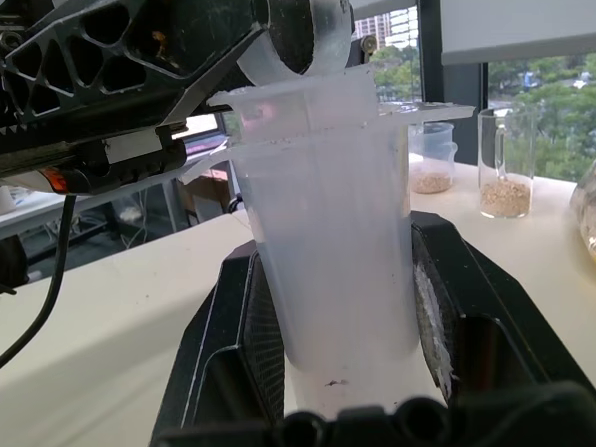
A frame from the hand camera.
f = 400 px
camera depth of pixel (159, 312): 38.2 cm
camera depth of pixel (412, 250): 8.5 cm
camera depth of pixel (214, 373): 6.0 cm
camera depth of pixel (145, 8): 6.6 cm
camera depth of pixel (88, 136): 8.9 cm
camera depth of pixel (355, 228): 7.5 cm
